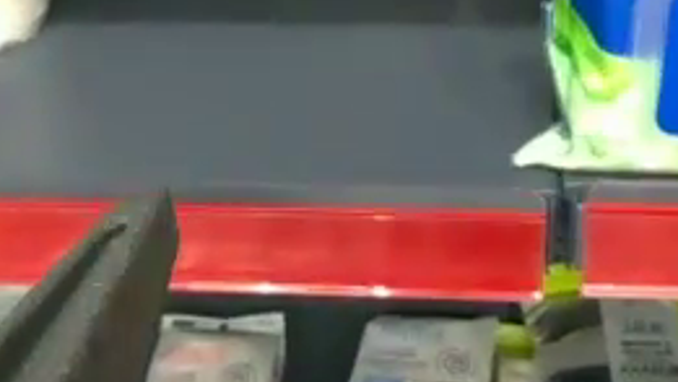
How far back from the lens is the spot at (627, 118)?
Answer: The camera is 333 millimetres from the spot at (627, 118).
Distance of the spot at (193, 341) from the lens?
Answer: About 794 millimetres.
The spot at (390, 102) or the spot at (590, 180), which one's closer?
Answer: It's the spot at (590, 180).
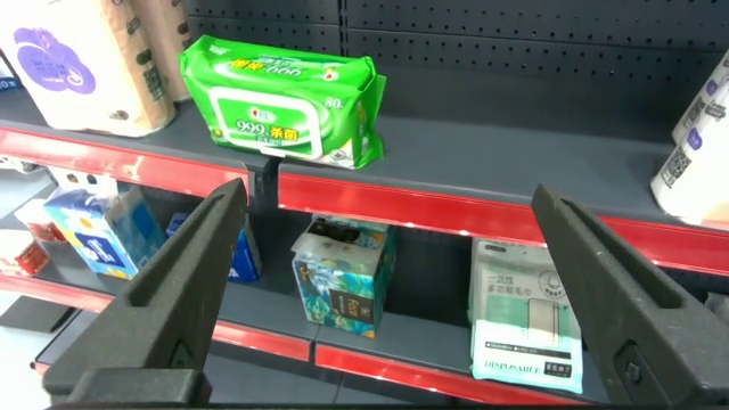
How far back from the lens is the teal box located at (342, 279)?
Answer: The camera is 574 millimetres from the teal box located at (342, 279).
Distance of the spot at (115, 23) from the lens?
Answer: About 385 millimetres.
The spot at (484, 335) or the spot at (597, 22), which one's closer?
Answer: It's the spot at (597, 22).
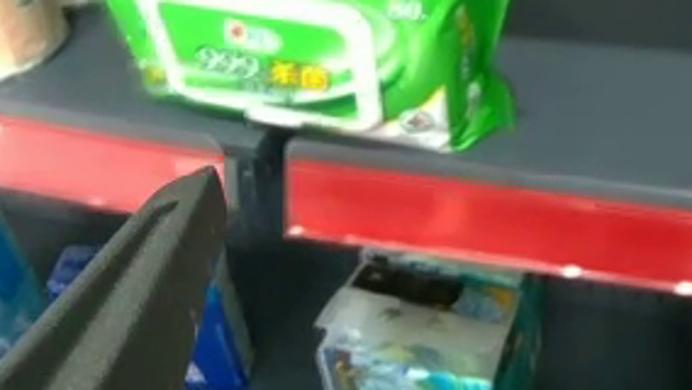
How far back from the lens is the green wipes pack located at (296, 6)?
Answer: The camera is 360 millimetres from the green wipes pack located at (296, 6).
Distance of the spot at (656, 208) from the lens?
Answer: About 356 millimetres.
The spot at (634, 240) or the spot at (573, 308), which one's closer?
Answer: It's the spot at (634, 240).
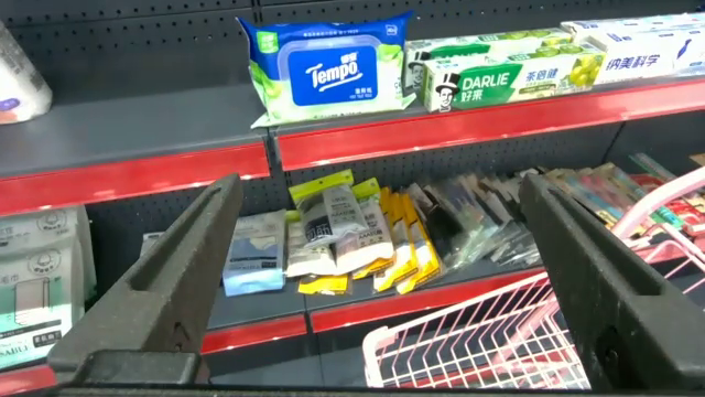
How far back from the lens is the spot at (320, 44)?
Answer: The camera is 384 millimetres from the spot at (320, 44).
Distance of the spot at (334, 365) from the lens?
Answer: About 1007 millimetres.
The spot at (427, 24) or the spot at (454, 200), which one's closer?
Answer: It's the spot at (427, 24).
